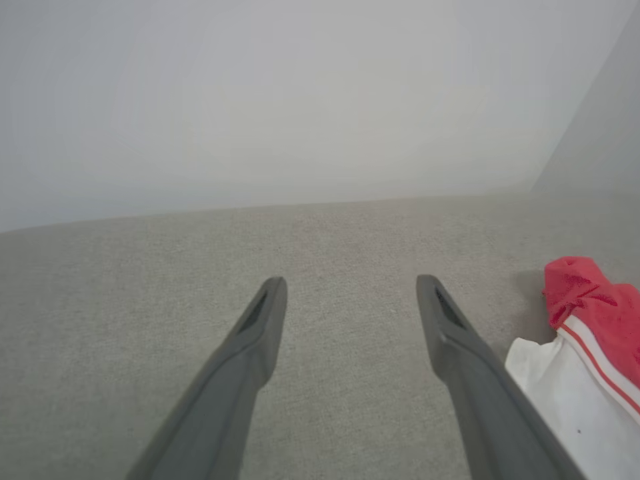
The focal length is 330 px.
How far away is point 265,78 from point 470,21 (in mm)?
304

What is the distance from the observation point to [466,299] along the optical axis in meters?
0.279

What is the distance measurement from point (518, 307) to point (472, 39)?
0.409 metres

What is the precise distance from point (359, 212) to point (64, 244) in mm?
297

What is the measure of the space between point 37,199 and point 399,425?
537 mm

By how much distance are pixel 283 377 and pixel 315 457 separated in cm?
5.4

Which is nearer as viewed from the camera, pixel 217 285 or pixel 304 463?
pixel 304 463

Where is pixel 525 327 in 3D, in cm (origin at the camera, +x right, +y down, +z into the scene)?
(17.3, 7.4, 25.9)

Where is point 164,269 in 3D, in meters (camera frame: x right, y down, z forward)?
(-0.139, 0.027, 0.310)

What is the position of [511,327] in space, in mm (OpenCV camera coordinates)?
(161, 74, 259)

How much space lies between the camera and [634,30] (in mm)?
494

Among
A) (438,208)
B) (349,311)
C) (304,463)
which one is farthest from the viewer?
(438,208)

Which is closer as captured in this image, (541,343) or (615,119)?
(541,343)

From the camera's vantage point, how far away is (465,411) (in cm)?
6.5

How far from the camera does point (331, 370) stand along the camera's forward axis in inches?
9.33

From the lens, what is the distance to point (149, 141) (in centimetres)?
45.2

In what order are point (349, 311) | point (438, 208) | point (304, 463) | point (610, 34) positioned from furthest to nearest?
1. point (610, 34)
2. point (438, 208)
3. point (349, 311)
4. point (304, 463)

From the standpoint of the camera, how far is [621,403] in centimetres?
20.3

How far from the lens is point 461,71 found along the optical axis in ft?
1.604

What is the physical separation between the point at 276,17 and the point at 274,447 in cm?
43.1

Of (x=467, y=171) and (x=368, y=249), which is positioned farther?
(x=467, y=171)

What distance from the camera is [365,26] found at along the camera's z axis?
0.411m

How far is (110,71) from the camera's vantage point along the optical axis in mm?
385
